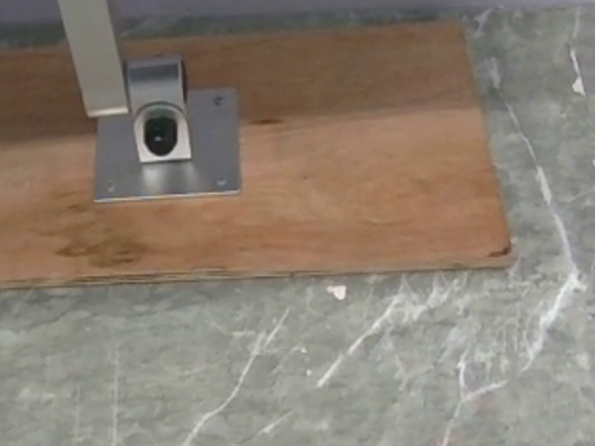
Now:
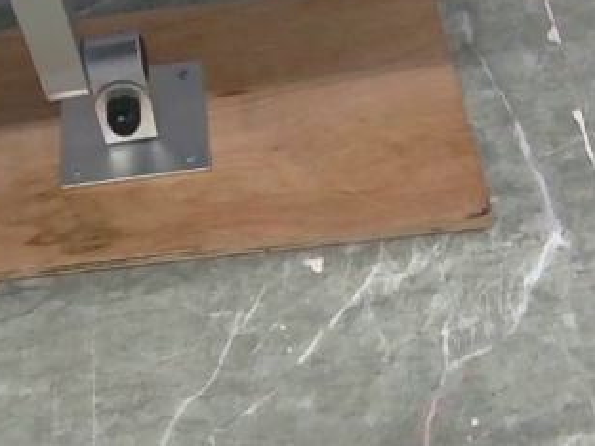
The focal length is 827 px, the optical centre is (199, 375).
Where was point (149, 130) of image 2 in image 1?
[184, 151]
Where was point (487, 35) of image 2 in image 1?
[514, 82]
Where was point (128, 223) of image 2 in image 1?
[158, 240]
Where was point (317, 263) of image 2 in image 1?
[340, 291]
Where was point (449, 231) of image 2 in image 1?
[469, 267]
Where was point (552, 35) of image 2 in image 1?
[576, 86]
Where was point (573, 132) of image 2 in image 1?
[593, 180]
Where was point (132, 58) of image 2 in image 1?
[173, 80]
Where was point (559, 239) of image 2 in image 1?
[576, 282]
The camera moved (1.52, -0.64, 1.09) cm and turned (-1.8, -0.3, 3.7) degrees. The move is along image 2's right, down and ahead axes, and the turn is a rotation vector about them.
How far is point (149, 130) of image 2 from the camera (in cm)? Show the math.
Same point in image 1: (184, 151)
Lens distortion: small
Without the rotation = (184, 151) rotated by (1.8, 0.3, -3.7) degrees = (173, 124)
Parallax in x = 173 − 149 = 24 px
Pixels from centre = 173 − 199 = -26 px
Depth = (focal length × move right − pixels from centre × move ahead) ÷ parallax = (827 × 1.52 − (-26) × 1.09) ÷ 24 = (1257.04 − (-28.34)) ÷ 24 = 1285.38 ÷ 24 = 53.6 cm
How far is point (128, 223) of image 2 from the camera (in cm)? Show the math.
Same point in image 1: (158, 240)
Lens distortion: small
Without the rotation = (158, 240) rotated by (1.8, 0.3, -3.7) degrees = (153, 216)
Parallax in x = 153 − 128 = 25 px
Pixels from centre = 153 − 199 = -46 px
Depth = (focal length × move right − pixels from centre × move ahead) ÷ parallax = (827 × 1.52 − (-46) × 1.09) ÷ 25 = (1257.04 − (-50.14)) ÷ 25 = 1307.18 ÷ 25 = 52.3 cm
